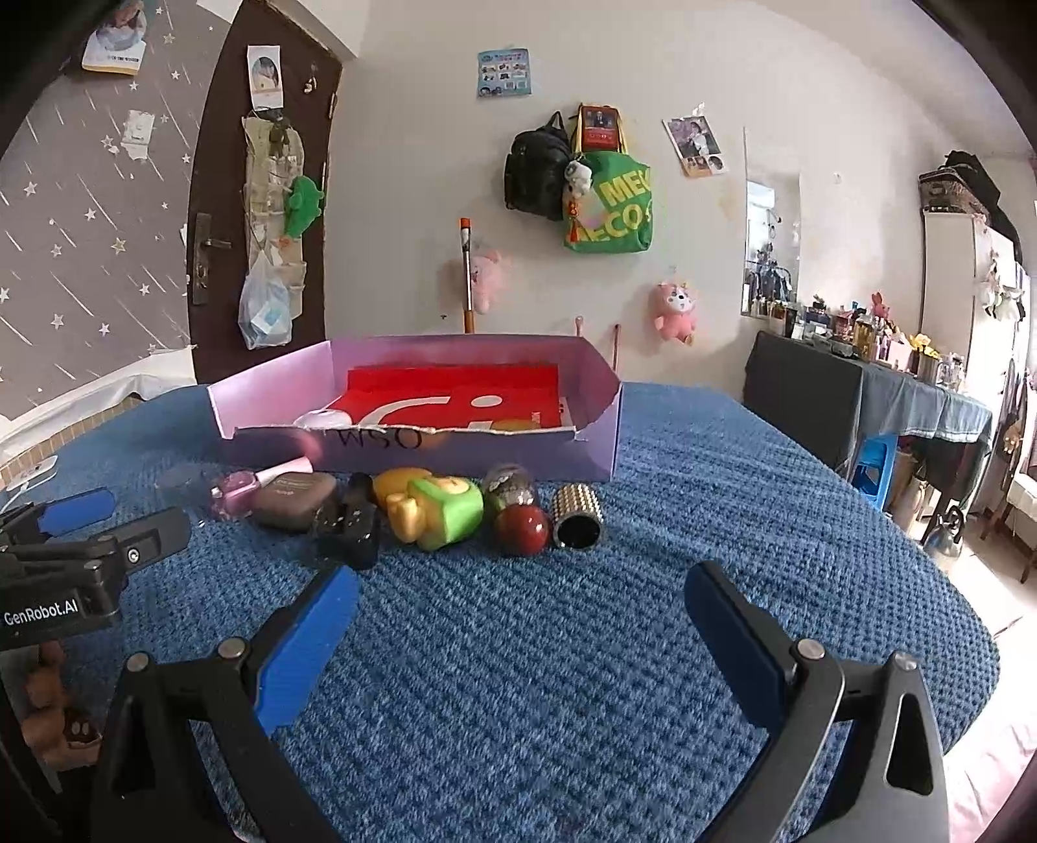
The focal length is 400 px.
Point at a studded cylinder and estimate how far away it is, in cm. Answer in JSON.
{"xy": [579, 516], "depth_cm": 18.8}
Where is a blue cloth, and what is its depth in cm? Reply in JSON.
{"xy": [648, 627], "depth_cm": 14.5}
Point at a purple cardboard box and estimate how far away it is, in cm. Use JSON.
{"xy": [603, 441], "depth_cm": 24.8}
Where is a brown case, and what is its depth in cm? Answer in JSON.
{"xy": [293, 501], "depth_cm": 19.7}
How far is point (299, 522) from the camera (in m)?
0.193
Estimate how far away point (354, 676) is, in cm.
11.9
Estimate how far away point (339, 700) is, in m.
0.108
